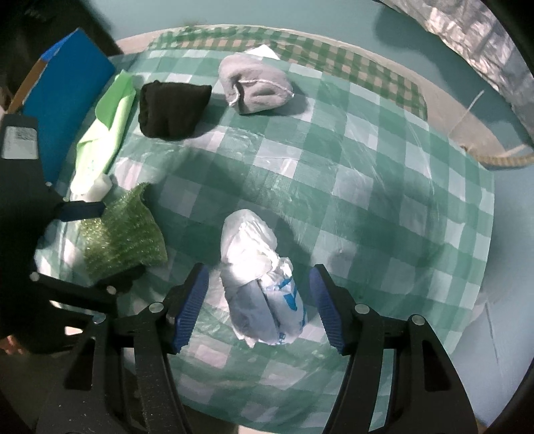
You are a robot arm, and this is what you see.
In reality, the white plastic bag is four centimetres wide.
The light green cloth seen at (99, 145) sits eighteen centimetres from the camera.
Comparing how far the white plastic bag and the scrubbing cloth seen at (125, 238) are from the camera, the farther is the scrubbing cloth.
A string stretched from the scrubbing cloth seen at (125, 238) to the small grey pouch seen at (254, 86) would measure seventeen centimetres.
